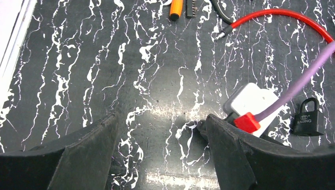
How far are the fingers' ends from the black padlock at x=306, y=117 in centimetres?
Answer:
39.2 cm.
